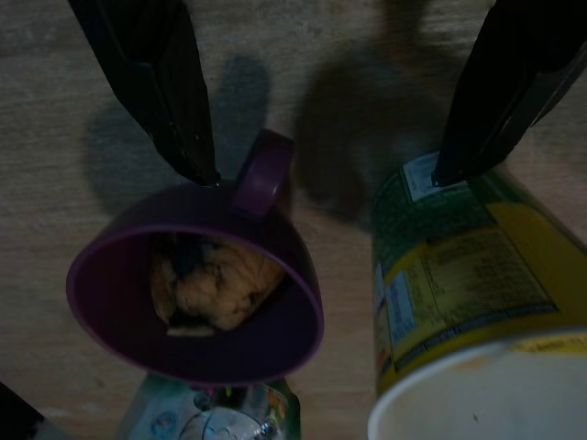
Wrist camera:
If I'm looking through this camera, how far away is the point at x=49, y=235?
That's 199 mm.
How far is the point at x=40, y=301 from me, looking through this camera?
Around 237 mm.
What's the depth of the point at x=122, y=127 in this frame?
157 mm from the camera.
